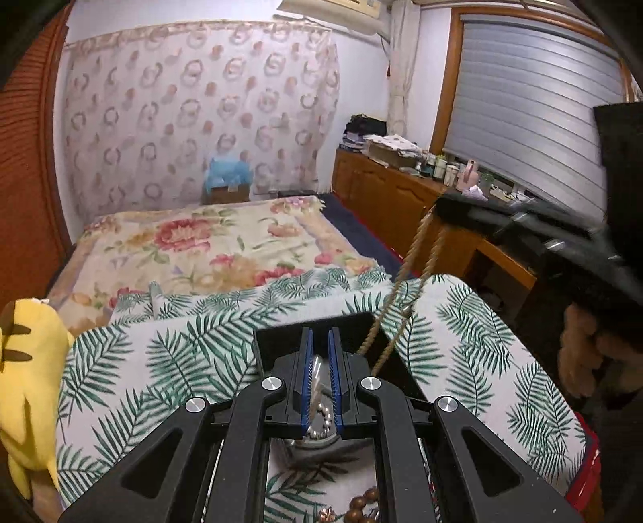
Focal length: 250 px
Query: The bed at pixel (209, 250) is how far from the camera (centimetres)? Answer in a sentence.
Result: The bed at pixel (209, 250) has a depth from the camera of 90.0 cm.
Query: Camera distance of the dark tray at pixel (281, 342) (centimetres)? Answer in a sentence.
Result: The depth of the dark tray at pixel (281, 342) is 24.0 cm.
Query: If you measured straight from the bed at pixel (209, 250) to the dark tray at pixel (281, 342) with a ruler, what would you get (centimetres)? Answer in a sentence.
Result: The real-world distance between the bed at pixel (209, 250) and the dark tray at pixel (281, 342) is approximately 78.8 cm.
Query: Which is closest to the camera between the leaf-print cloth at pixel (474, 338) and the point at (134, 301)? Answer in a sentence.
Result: Of the two, the leaf-print cloth at pixel (474, 338) and the point at (134, 301), the one nearest the camera is the leaf-print cloth at pixel (474, 338).
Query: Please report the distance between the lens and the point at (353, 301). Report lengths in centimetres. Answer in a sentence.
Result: The z-distance from the camera to the point at (353, 301) is 35.7 cm.
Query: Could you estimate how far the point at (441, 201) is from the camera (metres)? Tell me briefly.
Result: The depth of the point at (441, 201) is 0.123 m.
